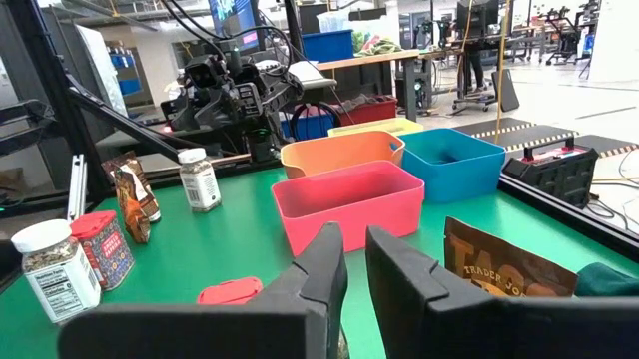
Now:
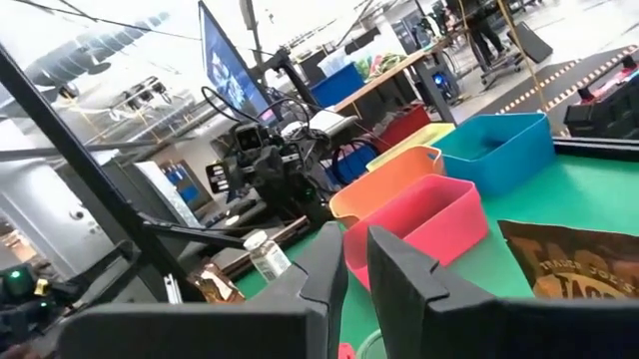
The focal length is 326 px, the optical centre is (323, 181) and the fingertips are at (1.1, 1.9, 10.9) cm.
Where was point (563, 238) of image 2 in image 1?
[499, 251]
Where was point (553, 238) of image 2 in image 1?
[489, 249]
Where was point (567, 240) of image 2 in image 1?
[501, 254]
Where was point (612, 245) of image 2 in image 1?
[538, 269]
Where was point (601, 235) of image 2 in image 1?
[535, 259]
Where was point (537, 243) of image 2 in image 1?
[472, 249]
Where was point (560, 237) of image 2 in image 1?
[496, 250]
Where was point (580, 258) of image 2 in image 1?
[503, 272]
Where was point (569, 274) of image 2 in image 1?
[485, 283]
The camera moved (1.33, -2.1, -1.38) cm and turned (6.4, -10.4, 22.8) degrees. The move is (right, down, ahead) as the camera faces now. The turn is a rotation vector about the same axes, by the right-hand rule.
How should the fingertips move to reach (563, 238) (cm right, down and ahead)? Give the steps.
Match in image 1: (499, 251)
Lens distortion: small
Corrected for the turn = (499, 251) rotated by (-6.4, 10.4, -22.8) degrees = (612, 202)
Disparity in x = 612 - 563 = 49 px
Pixels from centre = 612 - 323 = 289 px
Depth = (focal length × move right - pixels from centre × move ahead) / disparity = (326 × 1.33 - 289 × (-1.38)) / 49 = (433.58 - (-398.82)) / 49 = 832.4 / 49 = 17.0 cm
Right of the camera ≈ 12.7 cm
Down from the camera ≈ 3.0 cm
From the fingertips = (right, down, depth) - fingertips = (12.7, 3.0, 17.0) - (1.1, 1.9, 10.9) = (11.6, 1.1, 6.1) cm
Would the fingertips close on that exact spot? no
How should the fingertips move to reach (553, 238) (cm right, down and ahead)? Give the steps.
Match in image 1: (489, 249)
Lens distortion: small
Corrected for the turn = (489, 249) rotated by (-6.4, 10.4, -22.8) degrees = (599, 204)
Disparity in x = 599 - 553 = 46 px
Pixels from centre = 599 - 323 = 276 px
Depth = (focal length × move right - pixels from centre × move ahead) / disparity = (326 × 1.33 - 276 × (-1.38)) / 46 = (433.58 - (-380.88)) / 46 = 814.46 / 46 = 17.7 cm
Right of the camera ≈ 12.7 cm
Down from the camera ≈ 3.2 cm
From the fingertips = (right, down, depth) - fingertips = (12.7, 3.2, 17.7) - (1.1, 1.9, 10.9) = (11.6, 1.3, 6.8) cm
Would the fingertips close on that exact spot? no
